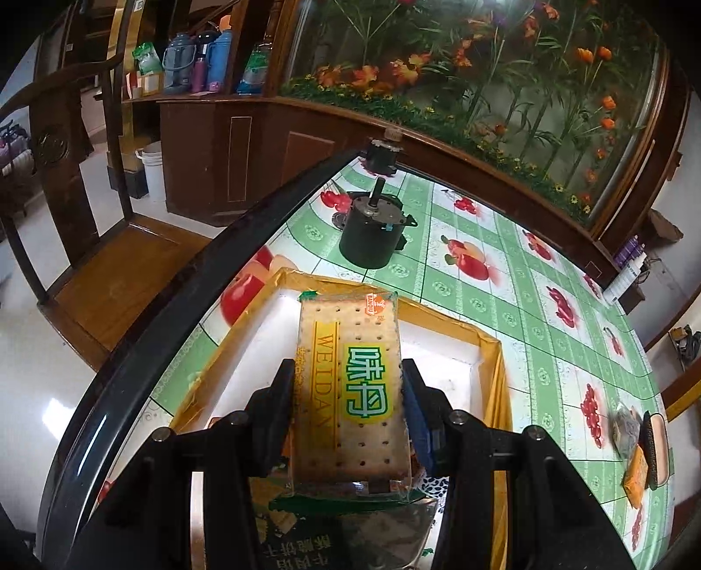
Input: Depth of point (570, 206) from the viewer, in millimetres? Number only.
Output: 978
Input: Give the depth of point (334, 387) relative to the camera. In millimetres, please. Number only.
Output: 105
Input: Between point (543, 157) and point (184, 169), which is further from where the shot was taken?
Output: point (184, 169)
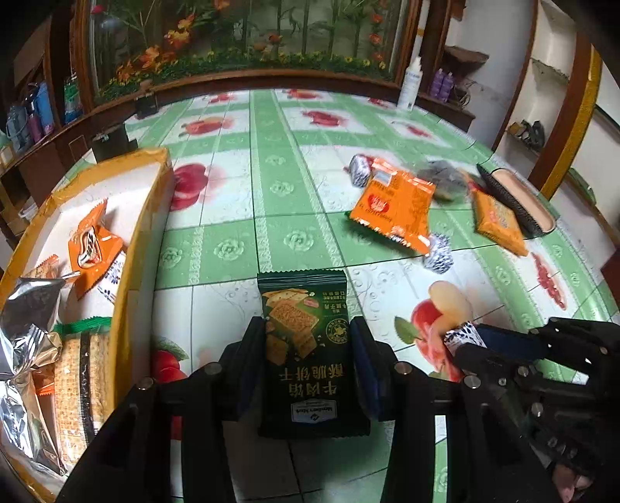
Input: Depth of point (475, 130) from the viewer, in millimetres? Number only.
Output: 1184
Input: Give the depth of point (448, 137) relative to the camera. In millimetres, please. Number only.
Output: 432
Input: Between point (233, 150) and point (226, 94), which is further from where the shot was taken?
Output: point (226, 94)
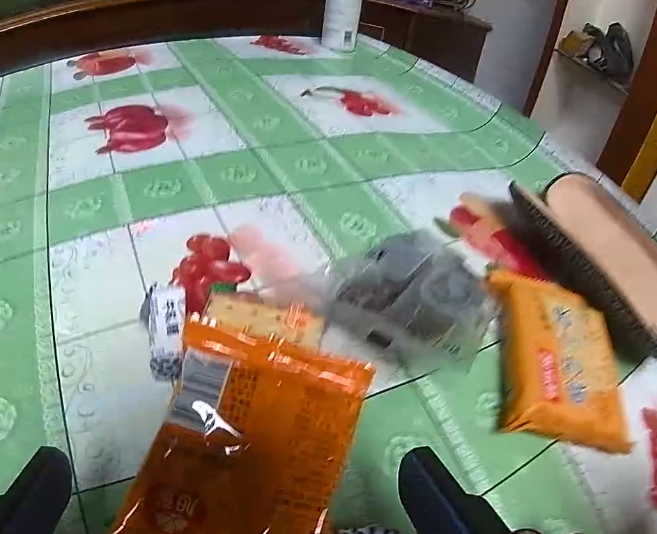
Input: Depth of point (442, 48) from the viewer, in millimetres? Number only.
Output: 1359
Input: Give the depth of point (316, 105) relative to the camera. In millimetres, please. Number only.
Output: 364
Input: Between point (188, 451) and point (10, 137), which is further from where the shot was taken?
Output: point (10, 137)
